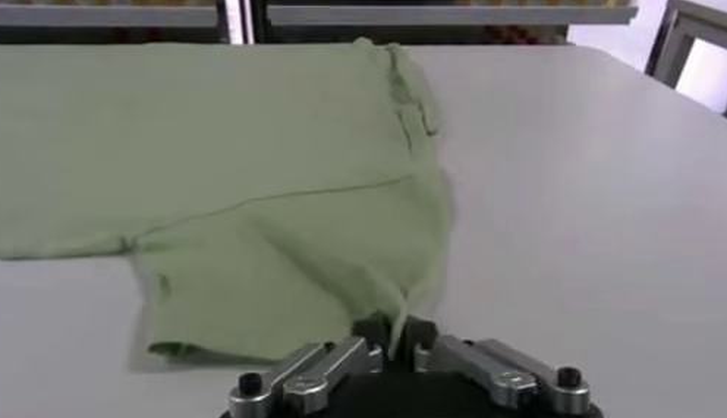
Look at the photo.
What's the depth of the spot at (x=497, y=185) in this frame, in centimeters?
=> about 31.9cm
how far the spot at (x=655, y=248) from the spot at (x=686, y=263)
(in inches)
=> about 0.7in
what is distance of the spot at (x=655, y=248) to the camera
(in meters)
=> about 0.274m
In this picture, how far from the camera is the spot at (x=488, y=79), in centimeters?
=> about 46.0cm
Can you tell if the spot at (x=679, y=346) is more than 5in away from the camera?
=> yes
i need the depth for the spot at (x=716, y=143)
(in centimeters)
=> about 38.4cm
